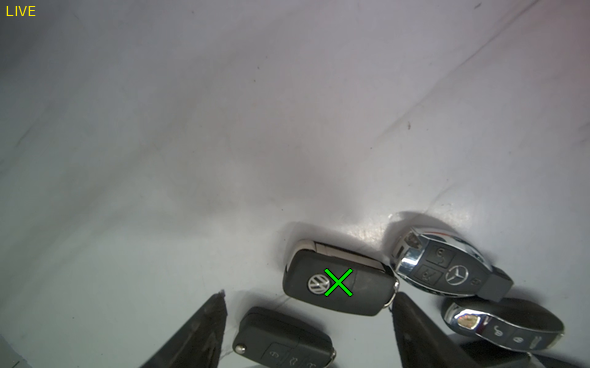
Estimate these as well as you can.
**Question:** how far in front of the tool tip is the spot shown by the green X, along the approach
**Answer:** Close to 0.7 in.

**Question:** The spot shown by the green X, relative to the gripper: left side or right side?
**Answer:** For the spot shown by the green X, it's right.

